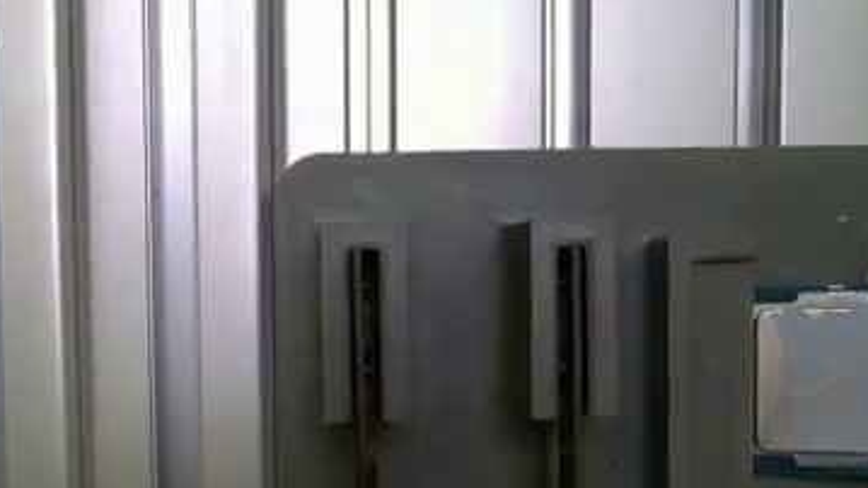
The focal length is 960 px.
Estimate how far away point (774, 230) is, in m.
0.183
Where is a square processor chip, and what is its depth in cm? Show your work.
Pixel: (849, 356)
Opposite edges: (847, 288), (847, 477)
Size in the image = 477 - 288 = 189 px
True size ≈ 3.6 cm
Depth = focal length · true size / size in the image = 960 · 3.6 / 189 = 18.3 cm
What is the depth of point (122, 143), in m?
0.189
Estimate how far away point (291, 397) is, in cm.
18.5
